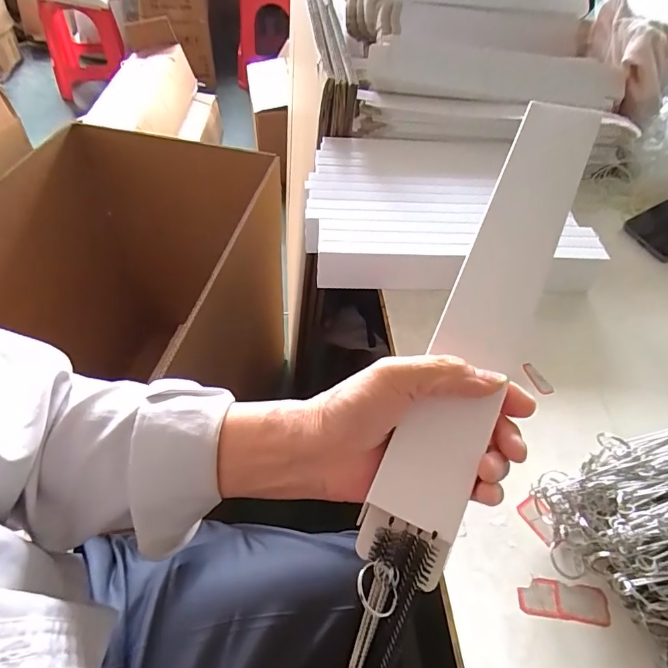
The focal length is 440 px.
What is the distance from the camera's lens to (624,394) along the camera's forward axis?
412mm

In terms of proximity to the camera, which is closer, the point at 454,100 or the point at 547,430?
the point at 547,430

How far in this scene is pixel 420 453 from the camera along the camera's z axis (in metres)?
0.252

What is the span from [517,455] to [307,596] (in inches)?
11.41

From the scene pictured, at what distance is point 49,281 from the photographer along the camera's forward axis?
1.187 metres

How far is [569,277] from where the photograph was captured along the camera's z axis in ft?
1.543

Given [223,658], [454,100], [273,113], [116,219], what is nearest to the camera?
[223,658]

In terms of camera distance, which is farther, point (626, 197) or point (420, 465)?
point (626, 197)

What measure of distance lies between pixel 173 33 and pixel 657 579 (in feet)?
8.443

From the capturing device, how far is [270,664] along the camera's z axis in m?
0.391

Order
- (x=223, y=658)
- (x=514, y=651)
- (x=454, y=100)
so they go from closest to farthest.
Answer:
(x=514, y=651), (x=223, y=658), (x=454, y=100)

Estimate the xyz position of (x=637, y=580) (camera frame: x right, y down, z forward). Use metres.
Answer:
(0.187, 0.152, 0.269)

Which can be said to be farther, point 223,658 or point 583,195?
point 583,195

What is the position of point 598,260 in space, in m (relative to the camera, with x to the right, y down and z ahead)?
(0.276, -0.077, 0.455)

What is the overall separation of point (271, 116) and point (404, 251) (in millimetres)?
1404

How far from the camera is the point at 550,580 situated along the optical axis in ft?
1.023

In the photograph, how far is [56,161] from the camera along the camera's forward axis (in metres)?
0.974

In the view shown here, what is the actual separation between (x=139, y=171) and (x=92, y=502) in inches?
32.98

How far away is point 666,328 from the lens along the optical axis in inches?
18.30

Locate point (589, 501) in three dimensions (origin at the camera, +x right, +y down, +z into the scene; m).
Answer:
(0.181, 0.118, 0.308)

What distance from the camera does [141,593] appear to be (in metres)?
0.378

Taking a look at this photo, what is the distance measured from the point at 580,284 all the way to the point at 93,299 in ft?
3.985

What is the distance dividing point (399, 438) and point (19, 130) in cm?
200.9
